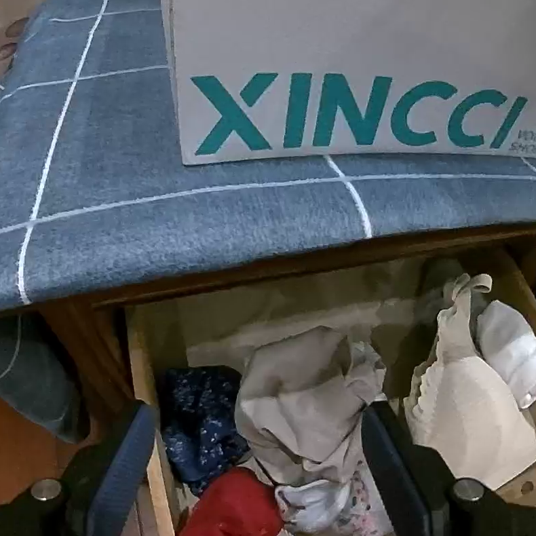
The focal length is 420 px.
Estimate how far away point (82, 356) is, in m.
0.277
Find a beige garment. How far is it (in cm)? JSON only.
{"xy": [306, 387], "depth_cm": 27.6}
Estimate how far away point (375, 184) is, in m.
0.169
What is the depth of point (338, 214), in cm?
15.6
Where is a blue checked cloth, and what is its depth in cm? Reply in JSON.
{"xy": [61, 191], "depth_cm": 16.1}
